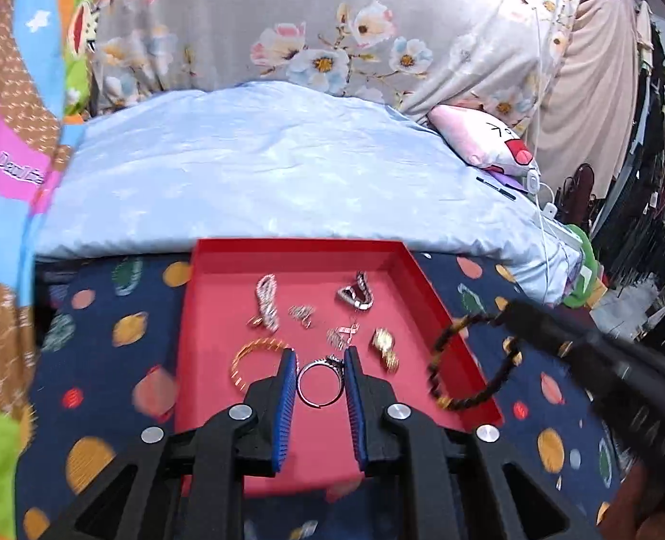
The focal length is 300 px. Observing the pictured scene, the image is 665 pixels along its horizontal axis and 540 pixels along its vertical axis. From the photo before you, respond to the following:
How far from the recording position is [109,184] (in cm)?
34.1

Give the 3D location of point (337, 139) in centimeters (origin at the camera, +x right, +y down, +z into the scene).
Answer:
(1.5, -32.4, 68.2)

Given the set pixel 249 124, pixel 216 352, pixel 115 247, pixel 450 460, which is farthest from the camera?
pixel 249 124

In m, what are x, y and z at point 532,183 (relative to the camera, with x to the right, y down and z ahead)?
(0.482, -0.210, 0.565)

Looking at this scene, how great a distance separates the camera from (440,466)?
0.055 metres

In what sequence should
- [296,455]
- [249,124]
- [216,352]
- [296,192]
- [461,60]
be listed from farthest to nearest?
[461,60] → [249,124] → [296,192] → [216,352] → [296,455]

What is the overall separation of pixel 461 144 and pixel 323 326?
2.927ft

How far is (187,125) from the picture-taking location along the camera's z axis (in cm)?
58.9

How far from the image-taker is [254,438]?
6.9cm

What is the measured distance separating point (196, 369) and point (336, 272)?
0.647 feet

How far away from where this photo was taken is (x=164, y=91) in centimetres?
77.2

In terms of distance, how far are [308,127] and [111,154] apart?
0.488 m

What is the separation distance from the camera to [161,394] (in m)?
0.200

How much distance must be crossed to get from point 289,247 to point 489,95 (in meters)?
1.150

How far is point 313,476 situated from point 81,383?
0.726 feet

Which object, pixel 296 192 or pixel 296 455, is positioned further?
pixel 296 192

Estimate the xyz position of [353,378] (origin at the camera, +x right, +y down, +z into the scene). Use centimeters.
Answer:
(0.8, 3.8, 9.8)

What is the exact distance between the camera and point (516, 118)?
37.98 inches

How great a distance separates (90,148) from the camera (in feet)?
1.388

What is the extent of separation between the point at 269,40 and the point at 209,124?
1.435 ft

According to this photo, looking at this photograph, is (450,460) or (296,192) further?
(296,192)

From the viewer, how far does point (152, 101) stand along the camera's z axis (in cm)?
67.3

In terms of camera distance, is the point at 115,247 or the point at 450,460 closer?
the point at 450,460
